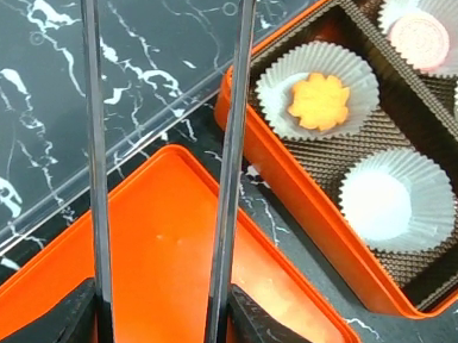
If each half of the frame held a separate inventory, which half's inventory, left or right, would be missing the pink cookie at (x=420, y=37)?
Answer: left
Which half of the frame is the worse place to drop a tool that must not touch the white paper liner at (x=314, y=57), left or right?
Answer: right
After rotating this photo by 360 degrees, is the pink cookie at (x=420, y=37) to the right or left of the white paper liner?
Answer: right
